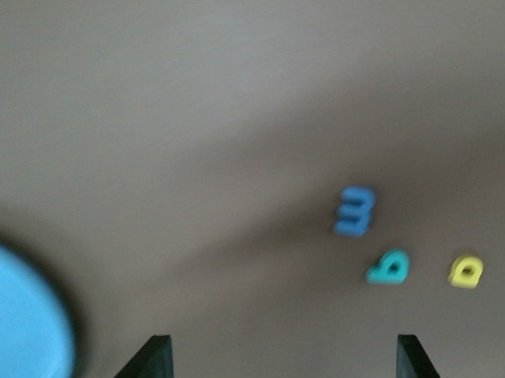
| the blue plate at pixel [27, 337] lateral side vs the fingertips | Left. |
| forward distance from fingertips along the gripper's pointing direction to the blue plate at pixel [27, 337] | 14 centimeters. |
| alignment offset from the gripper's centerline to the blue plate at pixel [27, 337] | 22 centimeters to the left; 6 centimeters down. |
